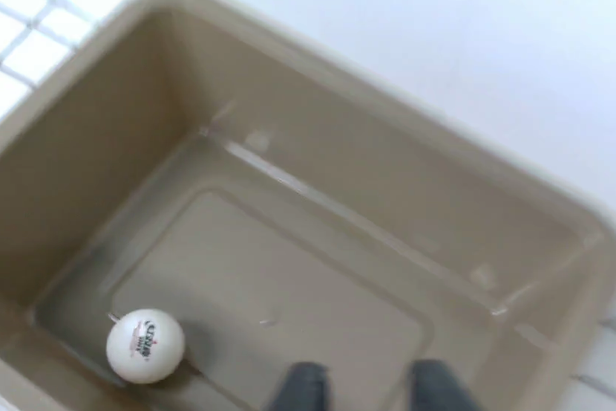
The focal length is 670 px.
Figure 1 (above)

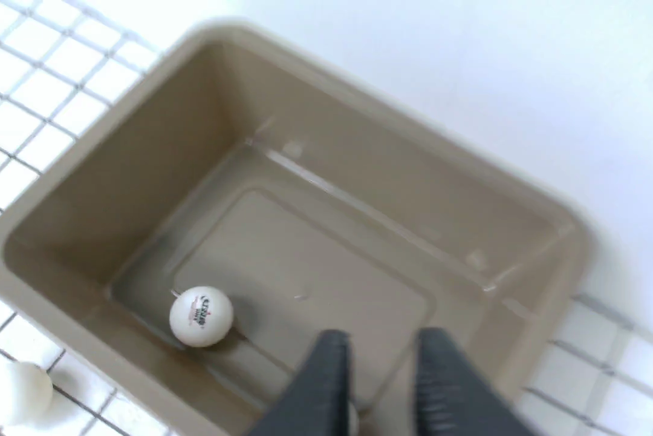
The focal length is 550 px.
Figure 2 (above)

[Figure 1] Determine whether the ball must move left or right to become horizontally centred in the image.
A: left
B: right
B
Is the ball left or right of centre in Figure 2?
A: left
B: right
A
